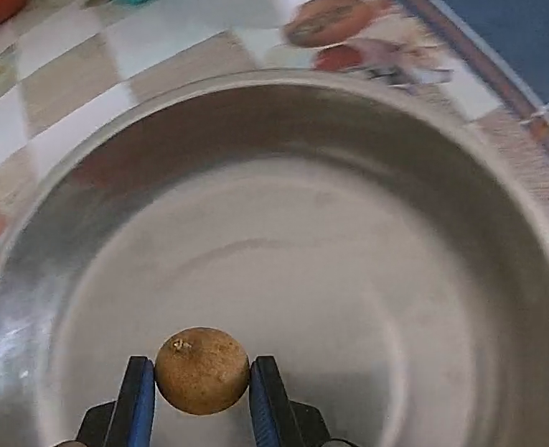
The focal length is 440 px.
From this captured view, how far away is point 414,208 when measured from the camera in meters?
0.164

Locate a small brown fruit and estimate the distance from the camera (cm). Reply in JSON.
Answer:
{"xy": [201, 371], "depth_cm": 10.7}

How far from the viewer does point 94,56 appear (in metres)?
0.244

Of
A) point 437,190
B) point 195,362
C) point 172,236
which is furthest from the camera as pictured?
point 172,236

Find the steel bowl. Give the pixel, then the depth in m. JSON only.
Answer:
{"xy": [522, 223], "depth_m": 0.130}

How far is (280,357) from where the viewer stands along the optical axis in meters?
0.159

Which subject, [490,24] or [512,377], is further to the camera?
[490,24]

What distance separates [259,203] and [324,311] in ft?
0.172

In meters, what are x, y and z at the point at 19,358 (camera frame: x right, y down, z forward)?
(-0.109, 0.058, 0.161)

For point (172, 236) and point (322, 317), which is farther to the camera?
point (172, 236)

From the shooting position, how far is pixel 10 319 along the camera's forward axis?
0.527 feet

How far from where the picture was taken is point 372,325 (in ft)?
0.515

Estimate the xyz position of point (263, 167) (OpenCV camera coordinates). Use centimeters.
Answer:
(-0.4, -2.4, 18.5)

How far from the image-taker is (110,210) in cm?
18.4

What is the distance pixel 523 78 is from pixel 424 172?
0.091m

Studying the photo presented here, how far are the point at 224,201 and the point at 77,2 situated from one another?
0.220m

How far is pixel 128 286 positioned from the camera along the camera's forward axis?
18.0 cm

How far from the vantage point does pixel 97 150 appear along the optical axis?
0.171 meters

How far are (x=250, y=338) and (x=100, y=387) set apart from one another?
0.068 metres
